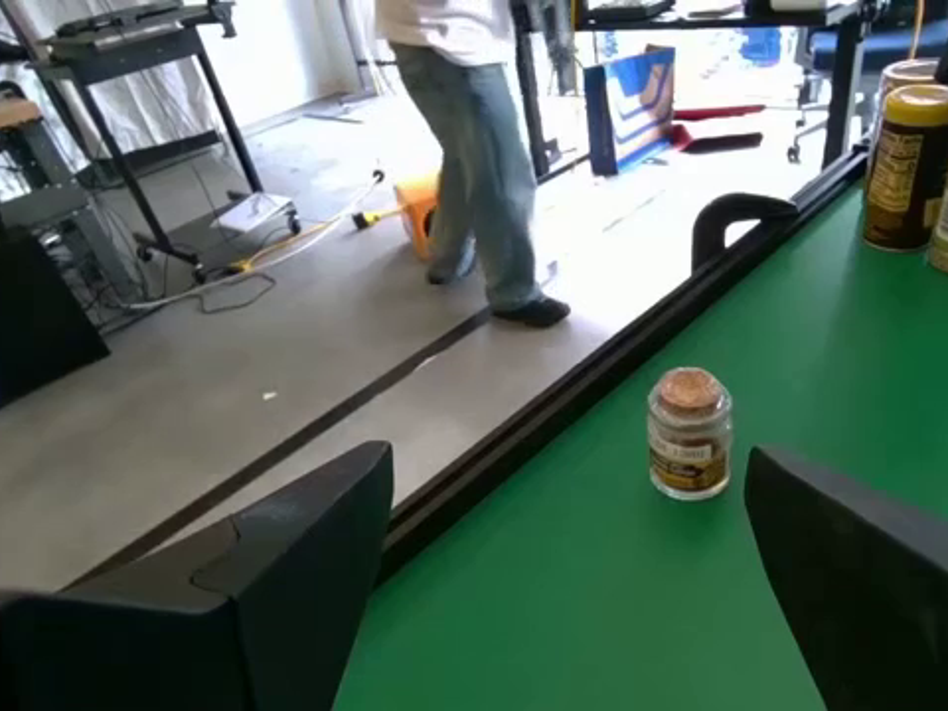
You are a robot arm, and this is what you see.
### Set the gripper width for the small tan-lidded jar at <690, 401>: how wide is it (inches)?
about 1.5 inches

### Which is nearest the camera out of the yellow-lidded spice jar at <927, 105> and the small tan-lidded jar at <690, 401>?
the small tan-lidded jar

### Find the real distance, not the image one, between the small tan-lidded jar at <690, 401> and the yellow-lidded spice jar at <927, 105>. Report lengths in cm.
about 29.8 centimeters

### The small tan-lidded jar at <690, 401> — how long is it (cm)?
about 6.7 centimeters

